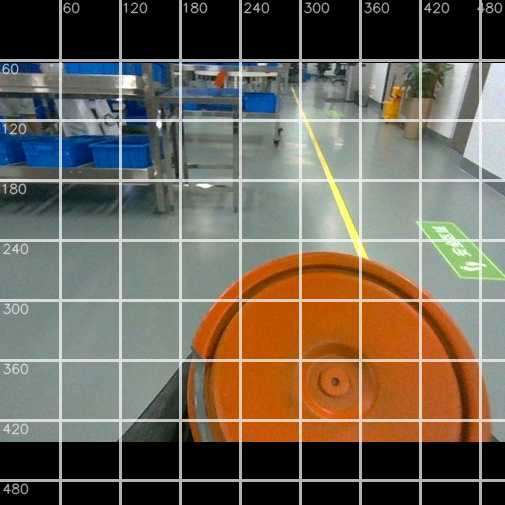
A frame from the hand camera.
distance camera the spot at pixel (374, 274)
67 millimetres
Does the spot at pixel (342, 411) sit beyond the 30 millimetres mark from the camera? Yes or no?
Yes
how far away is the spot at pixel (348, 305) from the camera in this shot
67 millimetres
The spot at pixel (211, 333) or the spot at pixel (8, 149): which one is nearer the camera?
The spot at pixel (211, 333)
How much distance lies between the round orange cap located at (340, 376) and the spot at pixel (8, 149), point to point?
2956 millimetres
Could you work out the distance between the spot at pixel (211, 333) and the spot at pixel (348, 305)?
26 millimetres
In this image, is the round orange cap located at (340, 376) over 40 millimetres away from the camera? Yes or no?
Yes
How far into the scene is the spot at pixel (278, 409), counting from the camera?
65 millimetres
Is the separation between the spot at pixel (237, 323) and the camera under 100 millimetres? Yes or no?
Yes
